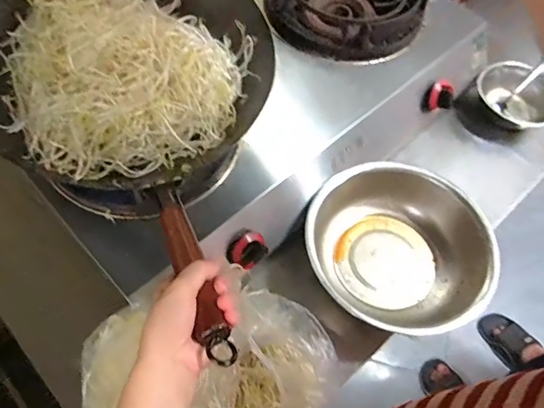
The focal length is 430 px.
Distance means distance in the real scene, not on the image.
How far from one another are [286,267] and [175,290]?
0.334m

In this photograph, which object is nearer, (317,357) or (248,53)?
(317,357)

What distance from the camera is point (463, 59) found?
882 mm

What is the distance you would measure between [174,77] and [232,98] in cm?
8.2

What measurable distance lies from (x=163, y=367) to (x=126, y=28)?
1.381 feet

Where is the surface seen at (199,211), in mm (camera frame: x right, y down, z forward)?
(-263, 30, 1528)

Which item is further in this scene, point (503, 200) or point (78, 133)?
point (503, 200)

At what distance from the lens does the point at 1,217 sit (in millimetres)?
733

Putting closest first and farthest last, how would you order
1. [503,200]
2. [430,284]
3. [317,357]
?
[317,357] → [430,284] → [503,200]

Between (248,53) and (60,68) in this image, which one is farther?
(248,53)

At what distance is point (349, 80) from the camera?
148.3 centimetres

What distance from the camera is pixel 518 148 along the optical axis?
2.861 feet

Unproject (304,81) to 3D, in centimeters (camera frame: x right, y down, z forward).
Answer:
(10.7, -42.2, 155.8)

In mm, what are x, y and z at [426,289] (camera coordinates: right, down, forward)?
(246, 140, 706)

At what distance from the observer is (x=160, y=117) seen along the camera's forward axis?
1.850 ft

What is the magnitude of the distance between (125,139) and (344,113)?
113.8cm

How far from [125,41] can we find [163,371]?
1.342 ft

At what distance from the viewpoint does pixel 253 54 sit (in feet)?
2.066

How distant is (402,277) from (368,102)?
0.925m

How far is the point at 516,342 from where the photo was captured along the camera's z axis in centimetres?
138.6

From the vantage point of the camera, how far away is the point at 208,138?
1.927 ft

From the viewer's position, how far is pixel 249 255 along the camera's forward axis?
1.994 ft

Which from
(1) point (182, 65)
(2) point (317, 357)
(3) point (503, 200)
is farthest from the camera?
(3) point (503, 200)
